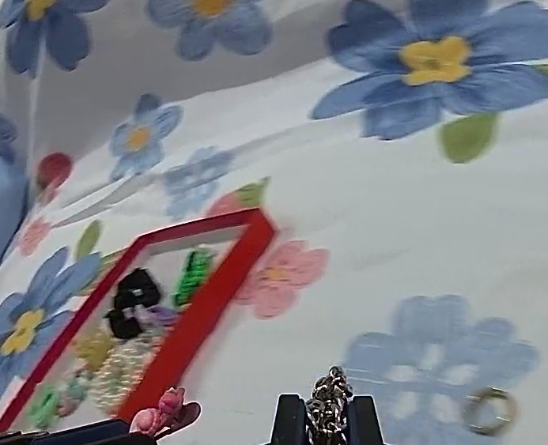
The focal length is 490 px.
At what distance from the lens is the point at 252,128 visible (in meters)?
0.587

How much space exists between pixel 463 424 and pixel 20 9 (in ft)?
2.707

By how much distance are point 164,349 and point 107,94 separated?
0.511m

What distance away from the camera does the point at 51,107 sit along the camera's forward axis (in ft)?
2.478

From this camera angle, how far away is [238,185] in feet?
1.741

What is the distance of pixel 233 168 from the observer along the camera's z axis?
0.560m

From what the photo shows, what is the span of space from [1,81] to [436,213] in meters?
0.790

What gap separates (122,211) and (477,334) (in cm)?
53.5

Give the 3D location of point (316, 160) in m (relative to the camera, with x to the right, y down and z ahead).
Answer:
(0.040, -0.060, 0.467)

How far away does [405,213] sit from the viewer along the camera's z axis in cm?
34.4

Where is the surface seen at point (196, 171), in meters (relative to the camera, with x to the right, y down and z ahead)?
(-0.097, -0.065, 0.606)

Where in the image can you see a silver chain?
(331, 437)

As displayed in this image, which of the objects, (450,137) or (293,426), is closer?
(293,426)

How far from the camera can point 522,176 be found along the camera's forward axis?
311mm

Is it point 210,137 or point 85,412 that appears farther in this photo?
point 210,137

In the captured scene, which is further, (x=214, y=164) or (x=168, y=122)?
(x=168, y=122)

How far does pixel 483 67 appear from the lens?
0.447 m

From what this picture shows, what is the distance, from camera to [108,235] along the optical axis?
2.087 ft
